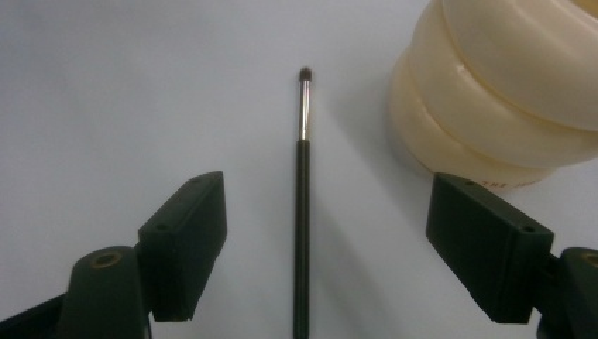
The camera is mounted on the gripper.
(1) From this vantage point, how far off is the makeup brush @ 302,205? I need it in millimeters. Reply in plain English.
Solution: The distance between the lens and the makeup brush @ 302,205 is 161 millimeters.
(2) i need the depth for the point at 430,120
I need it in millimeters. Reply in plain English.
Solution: The distance from the camera to the point at 430,120 is 148 millimeters.
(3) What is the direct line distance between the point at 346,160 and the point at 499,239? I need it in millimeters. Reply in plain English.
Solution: Between the point at 346,160 and the point at 499,239, the distance is 109 millimeters.
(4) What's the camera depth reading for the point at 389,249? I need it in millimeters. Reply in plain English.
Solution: The range from the camera to the point at 389,249 is 160 millimeters.
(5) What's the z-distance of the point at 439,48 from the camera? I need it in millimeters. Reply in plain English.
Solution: From the lens, the point at 439,48 is about 126 millimeters away.
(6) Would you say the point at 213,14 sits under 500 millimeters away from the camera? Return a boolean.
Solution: true
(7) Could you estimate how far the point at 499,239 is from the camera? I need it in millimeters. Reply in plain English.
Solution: The distance from the camera to the point at 499,239 comes out to 71 millimeters.
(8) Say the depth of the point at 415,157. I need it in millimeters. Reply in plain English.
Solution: From where the picture was taken, the point at 415,157 is about 170 millimeters away.
